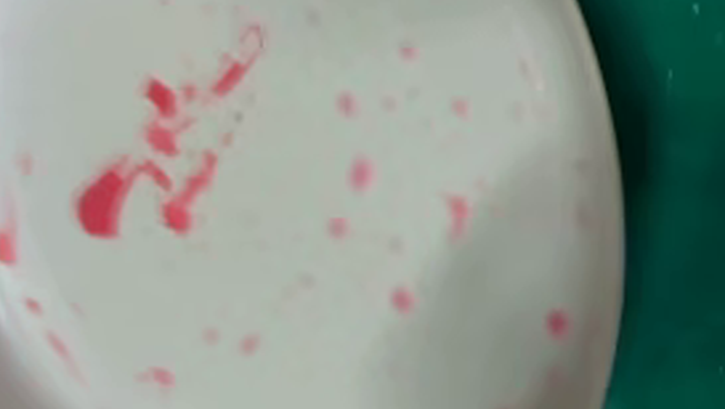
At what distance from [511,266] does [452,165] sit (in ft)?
0.068

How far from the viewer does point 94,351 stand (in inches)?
8.49

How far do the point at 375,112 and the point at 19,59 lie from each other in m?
0.098

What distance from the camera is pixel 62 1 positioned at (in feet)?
0.645

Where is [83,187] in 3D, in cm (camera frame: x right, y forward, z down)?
(-6.4, 20.5, -0.4)

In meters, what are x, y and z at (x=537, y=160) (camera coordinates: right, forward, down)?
(0.030, 0.144, -0.007)

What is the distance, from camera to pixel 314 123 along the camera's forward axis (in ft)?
0.550

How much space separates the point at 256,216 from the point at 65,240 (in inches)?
2.34

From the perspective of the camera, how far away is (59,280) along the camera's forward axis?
0.712ft

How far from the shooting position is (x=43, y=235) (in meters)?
0.216

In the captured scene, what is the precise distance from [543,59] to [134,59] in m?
0.093

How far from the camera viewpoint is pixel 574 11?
126mm

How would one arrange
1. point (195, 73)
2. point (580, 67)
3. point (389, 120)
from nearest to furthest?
1. point (580, 67)
2. point (389, 120)
3. point (195, 73)

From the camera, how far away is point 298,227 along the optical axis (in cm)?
17.5

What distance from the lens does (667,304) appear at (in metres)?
0.142

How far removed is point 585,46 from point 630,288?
44 millimetres

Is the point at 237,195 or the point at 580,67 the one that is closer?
the point at 580,67

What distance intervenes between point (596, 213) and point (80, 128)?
12.2 centimetres

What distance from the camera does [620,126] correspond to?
0.458 feet

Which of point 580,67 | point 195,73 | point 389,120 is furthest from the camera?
point 195,73

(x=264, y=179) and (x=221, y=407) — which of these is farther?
(x=221, y=407)

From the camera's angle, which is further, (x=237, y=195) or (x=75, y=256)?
(x=75, y=256)

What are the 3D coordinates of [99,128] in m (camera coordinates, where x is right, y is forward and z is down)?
(-0.059, 0.198, -0.017)
